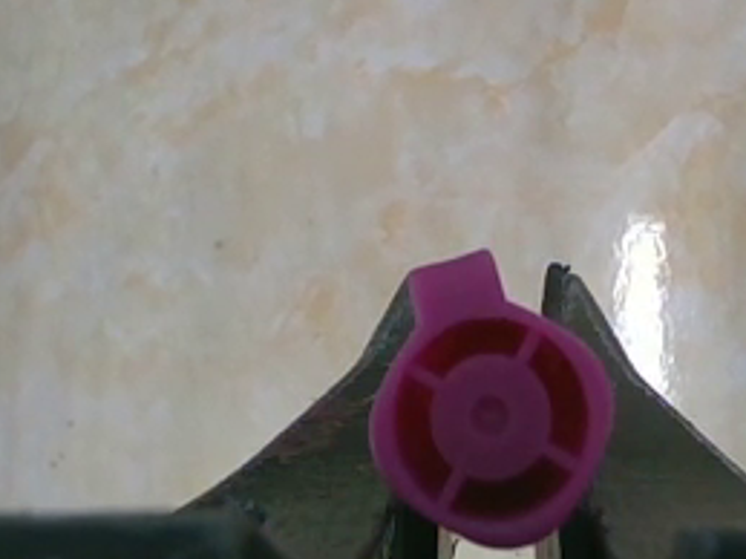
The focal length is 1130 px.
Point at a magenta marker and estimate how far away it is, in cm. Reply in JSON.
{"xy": [493, 404], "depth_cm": 7.9}
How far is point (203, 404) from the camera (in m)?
0.456
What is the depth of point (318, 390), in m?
0.416
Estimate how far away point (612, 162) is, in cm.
34.7
